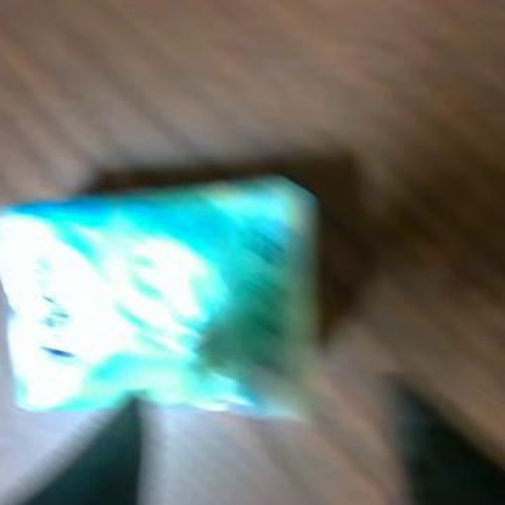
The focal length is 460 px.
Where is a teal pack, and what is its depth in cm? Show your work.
Pixel: (156, 278)
Edge pixels: (154, 191), (157, 402)
Size in pixels = √((157 − 154)² + (402 − 191)²) = 211 px
True size ≈ 5.0 cm
Depth = focal length × true size / size in pixels = 460 × 5.0 / 211 = 10.9 cm
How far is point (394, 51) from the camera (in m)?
0.11
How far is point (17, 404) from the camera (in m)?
0.16
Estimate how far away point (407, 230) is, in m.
0.12
